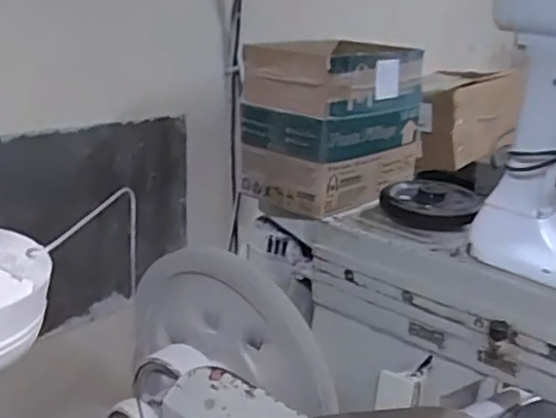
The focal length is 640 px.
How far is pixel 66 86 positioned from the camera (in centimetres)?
162.2

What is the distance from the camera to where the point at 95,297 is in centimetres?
138.5

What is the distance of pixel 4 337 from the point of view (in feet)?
1.91

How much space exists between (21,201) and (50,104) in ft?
1.62

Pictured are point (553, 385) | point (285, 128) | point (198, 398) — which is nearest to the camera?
point (198, 398)

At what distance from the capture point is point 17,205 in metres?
1.23

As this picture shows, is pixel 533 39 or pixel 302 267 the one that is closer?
pixel 533 39

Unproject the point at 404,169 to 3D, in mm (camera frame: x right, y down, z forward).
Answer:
(282, -88, 1420)

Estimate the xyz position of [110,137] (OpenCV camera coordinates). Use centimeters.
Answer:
(-34.3, -14.7, 135.0)

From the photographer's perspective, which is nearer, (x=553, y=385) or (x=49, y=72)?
(x=553, y=385)

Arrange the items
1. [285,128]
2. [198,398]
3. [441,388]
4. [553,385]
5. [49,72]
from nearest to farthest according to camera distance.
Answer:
1. [198,398]
2. [553,385]
3. [441,388]
4. [285,128]
5. [49,72]

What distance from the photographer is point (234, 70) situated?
5.094ft

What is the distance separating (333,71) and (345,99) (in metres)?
0.06

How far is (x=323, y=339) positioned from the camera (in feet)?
4.23

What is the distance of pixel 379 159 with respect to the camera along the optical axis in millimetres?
1332

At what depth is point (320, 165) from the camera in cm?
120.8

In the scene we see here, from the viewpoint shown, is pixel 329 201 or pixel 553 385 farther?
pixel 329 201

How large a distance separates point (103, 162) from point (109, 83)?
0.38 m

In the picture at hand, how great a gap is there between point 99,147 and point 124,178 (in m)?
0.14

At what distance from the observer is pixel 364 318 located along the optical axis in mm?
1214

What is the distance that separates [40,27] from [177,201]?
543mm

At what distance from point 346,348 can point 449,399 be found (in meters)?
0.22

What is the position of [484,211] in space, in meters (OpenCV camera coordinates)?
(0.360, 0.004, 1.100)
